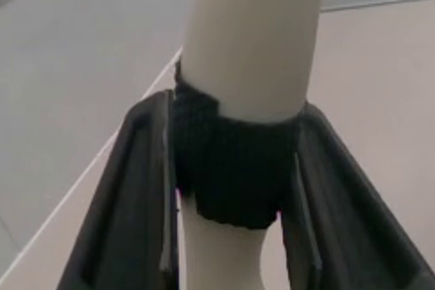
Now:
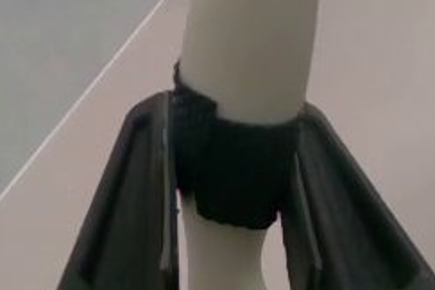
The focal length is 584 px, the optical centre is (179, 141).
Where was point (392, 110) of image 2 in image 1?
[423, 148]
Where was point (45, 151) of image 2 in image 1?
[79, 187]
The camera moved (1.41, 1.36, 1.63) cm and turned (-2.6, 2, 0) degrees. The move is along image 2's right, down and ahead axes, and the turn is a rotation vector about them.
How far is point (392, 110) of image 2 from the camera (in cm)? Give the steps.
Match in image 1: (423, 148)
Lens distortion: small
Without the rotation = (423, 148) rotated by (2.6, -2, 0) degrees = (399, 122)
Disparity in y = 122 − 110 = 12 px
Pixels from centre = 122 − 141 = -19 px
Depth = (focal length × move down − pixels from centre × move ahead) ÷ disparity = (584 × 1.36 − (-19) × 1.63) ÷ 12 = (794.24 − (-30.97)) ÷ 12 = 825.21 ÷ 12 = 68.8 cm
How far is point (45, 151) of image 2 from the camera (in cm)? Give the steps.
Match in image 1: (79, 187)
Lens distortion: small
Without the rotation = (79, 187) rotated by (2.6, -2, 0) degrees = (58, 161)
Disparity in x = 58 − 45 = 13 px
Pixels from centre = 58 − 179 = -121 px
Depth = (focal length × move right − pixels from centre × move ahead) ÷ disparity = (584 × 1.41 − (-121) × 1.63) ÷ 13 = (823.44 − (-197.23)) ÷ 13 = 1020.67 ÷ 13 = 78.5 cm
